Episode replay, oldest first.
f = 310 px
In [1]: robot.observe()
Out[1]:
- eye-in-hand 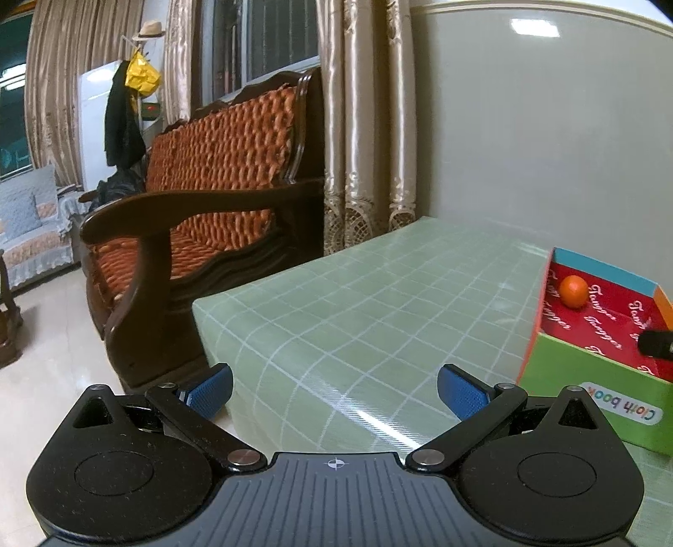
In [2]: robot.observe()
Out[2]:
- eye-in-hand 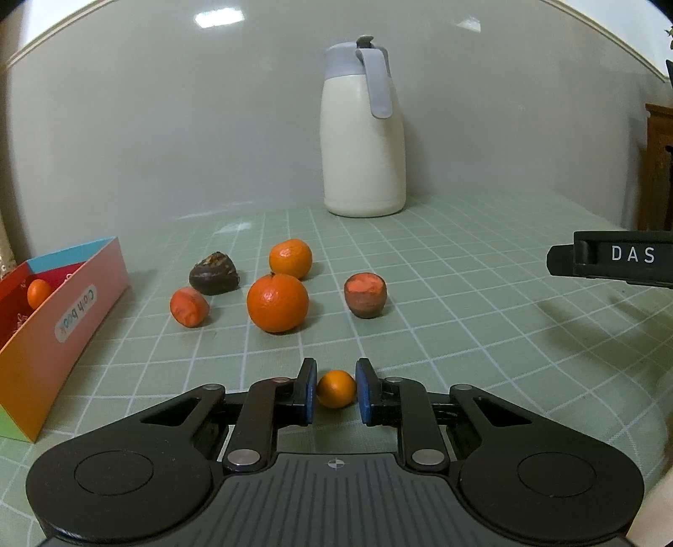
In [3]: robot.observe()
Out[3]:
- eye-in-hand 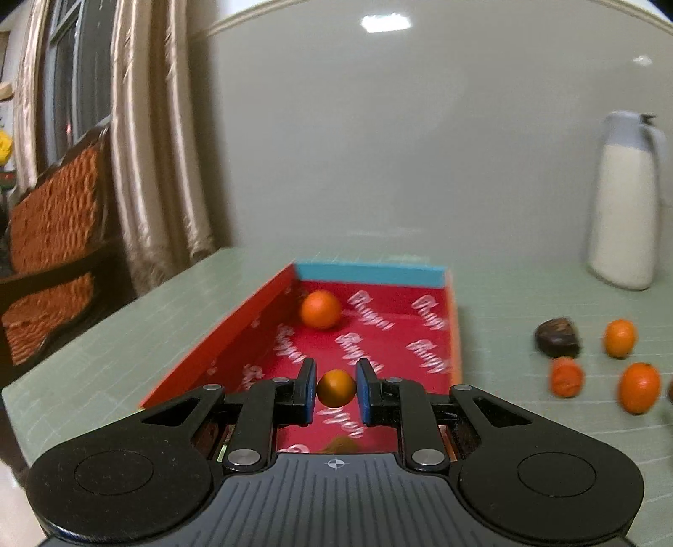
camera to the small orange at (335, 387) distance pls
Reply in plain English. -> It's roughly 4.9 inches from the lens.
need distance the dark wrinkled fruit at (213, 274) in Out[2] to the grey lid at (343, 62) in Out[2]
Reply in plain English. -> 12.9 inches
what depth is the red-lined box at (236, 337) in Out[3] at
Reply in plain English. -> Its depth is about 9.5 inches.
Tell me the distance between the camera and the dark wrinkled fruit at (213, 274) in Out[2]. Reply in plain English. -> About 10.2 inches.
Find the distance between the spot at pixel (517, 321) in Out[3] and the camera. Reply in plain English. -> About 11.7 inches.
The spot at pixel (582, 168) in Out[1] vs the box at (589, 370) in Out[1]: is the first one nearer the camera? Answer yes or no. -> no
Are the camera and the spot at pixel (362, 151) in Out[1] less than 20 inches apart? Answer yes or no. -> no
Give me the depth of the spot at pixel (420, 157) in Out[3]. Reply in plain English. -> 19.2 inches, roughly.
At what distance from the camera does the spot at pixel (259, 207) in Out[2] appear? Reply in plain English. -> The camera is 21.1 inches from the spot at pixel (259, 207) in Out[2].
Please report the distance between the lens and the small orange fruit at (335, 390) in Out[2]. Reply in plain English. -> I'd estimate 5.5 inches.
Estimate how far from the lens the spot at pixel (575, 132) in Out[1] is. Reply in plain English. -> Somewhere near 16.3 inches.
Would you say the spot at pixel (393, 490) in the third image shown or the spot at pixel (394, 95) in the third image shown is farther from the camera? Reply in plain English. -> The more distant is the spot at pixel (394, 95) in the third image shown.
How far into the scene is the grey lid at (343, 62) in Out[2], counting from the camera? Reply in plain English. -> Maybe 13.6 inches.
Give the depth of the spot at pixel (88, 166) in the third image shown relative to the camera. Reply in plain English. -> Looks like 23.8 inches.
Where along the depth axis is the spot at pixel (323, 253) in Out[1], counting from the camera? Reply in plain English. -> Maybe 29.6 inches.
